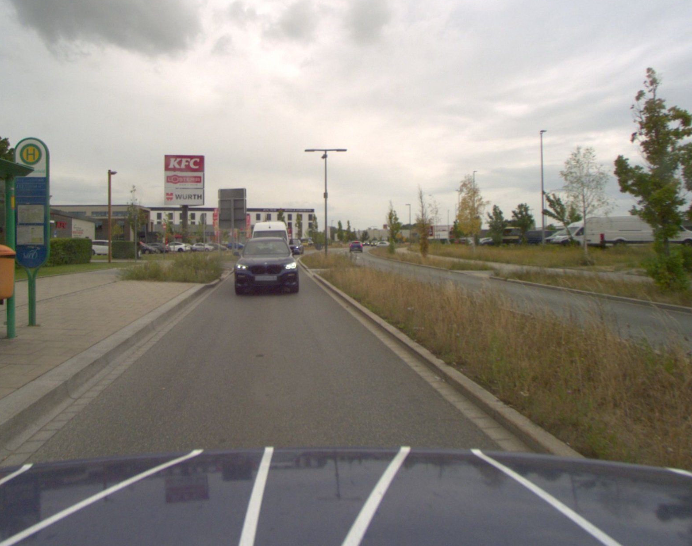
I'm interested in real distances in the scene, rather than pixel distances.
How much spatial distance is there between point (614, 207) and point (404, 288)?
1851 cm

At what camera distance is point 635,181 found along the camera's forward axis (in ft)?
41.7

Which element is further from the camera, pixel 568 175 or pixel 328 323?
pixel 568 175

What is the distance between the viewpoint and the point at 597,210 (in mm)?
25200

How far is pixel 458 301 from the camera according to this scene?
29.5 ft

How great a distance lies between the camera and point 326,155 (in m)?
24.4

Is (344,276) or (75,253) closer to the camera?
(344,276)

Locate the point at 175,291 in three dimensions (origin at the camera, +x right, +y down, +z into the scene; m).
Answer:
(-5.15, 0.58, 11.29)

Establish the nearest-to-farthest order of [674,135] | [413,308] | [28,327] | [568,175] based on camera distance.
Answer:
[28,327] < [413,308] < [674,135] < [568,175]

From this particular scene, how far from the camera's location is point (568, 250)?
35624 mm

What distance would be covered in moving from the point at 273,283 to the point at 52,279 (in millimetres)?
8559

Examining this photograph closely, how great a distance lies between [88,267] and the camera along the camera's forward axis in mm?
18820

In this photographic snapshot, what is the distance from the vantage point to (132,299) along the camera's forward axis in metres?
9.34

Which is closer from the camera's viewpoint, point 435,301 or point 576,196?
point 435,301

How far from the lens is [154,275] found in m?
13.3

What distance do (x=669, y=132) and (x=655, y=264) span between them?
136 inches

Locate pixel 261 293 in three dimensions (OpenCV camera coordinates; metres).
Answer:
(-2.76, 0.66, 12.41)

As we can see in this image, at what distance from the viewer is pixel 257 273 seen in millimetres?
11060

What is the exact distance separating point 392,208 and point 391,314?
33.4m

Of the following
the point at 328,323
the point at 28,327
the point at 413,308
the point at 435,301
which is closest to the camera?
the point at 28,327

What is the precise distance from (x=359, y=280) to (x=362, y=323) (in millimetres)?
4629

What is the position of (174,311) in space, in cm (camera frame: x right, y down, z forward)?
(-377, 86, 822)

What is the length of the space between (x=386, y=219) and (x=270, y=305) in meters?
31.5
